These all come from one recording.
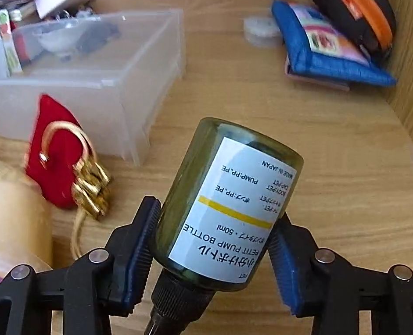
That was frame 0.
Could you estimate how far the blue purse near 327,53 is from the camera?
24.0 centimeters
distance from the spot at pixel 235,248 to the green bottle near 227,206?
1.4 centimeters
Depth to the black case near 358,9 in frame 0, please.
22.0 centimeters
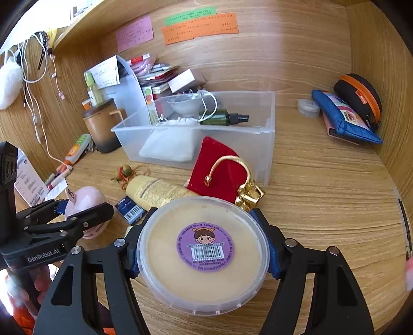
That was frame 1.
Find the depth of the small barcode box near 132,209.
18.4 centimeters
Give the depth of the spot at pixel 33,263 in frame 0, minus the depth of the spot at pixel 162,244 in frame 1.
3.0 centimeters
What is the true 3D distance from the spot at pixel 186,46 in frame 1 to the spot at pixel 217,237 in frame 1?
45.7 centimeters
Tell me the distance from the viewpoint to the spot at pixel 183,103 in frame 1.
33.0 centimeters
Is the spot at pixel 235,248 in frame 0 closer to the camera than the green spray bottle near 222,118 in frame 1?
Yes
